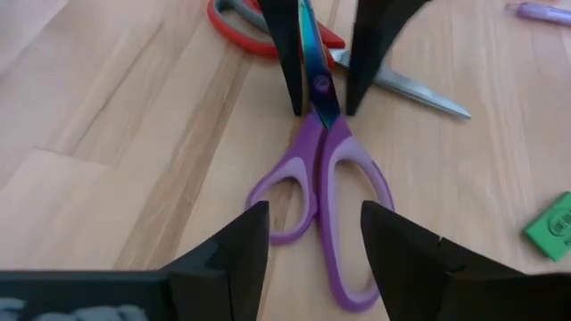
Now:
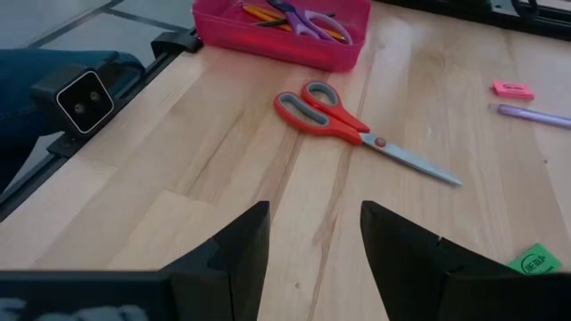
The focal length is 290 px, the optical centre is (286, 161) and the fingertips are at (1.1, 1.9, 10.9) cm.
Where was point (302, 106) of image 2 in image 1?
[249, 14]
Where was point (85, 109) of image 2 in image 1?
out of view
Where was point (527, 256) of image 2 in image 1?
[555, 211]
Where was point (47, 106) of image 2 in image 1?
out of view
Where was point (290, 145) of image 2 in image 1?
[231, 72]
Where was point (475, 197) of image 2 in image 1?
[488, 135]
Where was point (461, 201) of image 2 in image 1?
[469, 139]
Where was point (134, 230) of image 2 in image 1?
out of view
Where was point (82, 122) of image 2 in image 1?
out of view
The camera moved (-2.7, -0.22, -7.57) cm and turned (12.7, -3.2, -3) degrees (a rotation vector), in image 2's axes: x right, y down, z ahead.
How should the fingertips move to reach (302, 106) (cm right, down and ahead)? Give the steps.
Match in image 1: (249, 14)
Lens distortion: small
With the camera's turn undone = (249, 14) rotated by (-12.7, 3.2, 3) degrees = (273, 87)
Parallax in x = 273 - 302 = -29 px
Pixels from centre = 273 - 286 = -13 px
Depth = (focal length × move right - pixels from centre × move ahead) / parallax = (290 × (-2.7) - (-13) × (-7.57)) / (-29) = (-783 - 98.41) / (-29) = -881.41 / (-29) = 30.4 cm
Right of the camera = (x - centre x) × depth / focal length = (302 - 286) × 30.4 / 290 = 1.7 cm
Down from the camera = (y - centre y) × depth / focal length = (106 - 161) × 30.4 / 290 = -5.8 cm
Offset = (right, down, depth) - fingertips = (1.7, -5.8, 30.4) - (1.1, 1.9, 10.9) = (0.6, -7.7, 19.5) cm
Would the fingertips close on that exact spot? no
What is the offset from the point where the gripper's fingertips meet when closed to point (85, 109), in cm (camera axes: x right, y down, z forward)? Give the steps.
Match in image 1: out of view, so can't triangulate
Estimated depth ≈ 24.7 cm
Right of the camera ≈ -17.4 cm
Down from the camera ≈ -4.6 cm
Offset = (right, down, depth) - fingertips = (-17.4, -4.6, 24.7) - (1.1, 1.9, 10.9) = (-18.5, -6.5, 13.8) cm
Would the fingertips close on that exact spot? no
